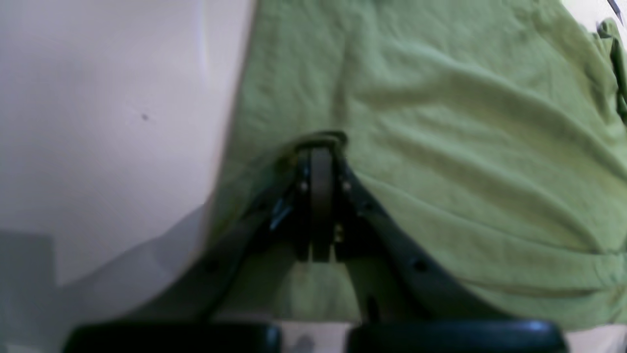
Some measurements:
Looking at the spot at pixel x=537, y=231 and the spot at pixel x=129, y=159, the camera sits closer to the spot at pixel x=129, y=159.
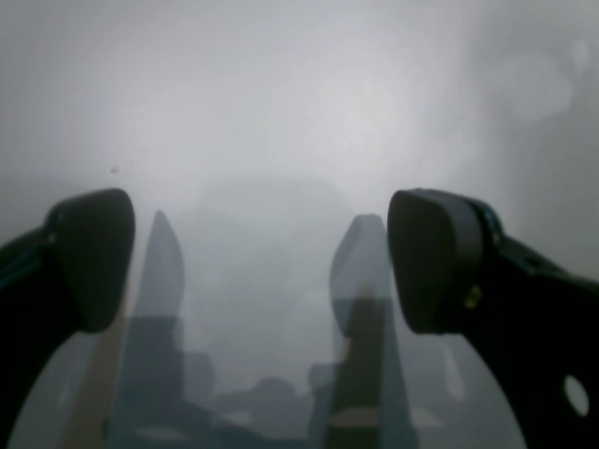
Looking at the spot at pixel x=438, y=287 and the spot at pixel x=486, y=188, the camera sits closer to the spot at pixel x=438, y=287.
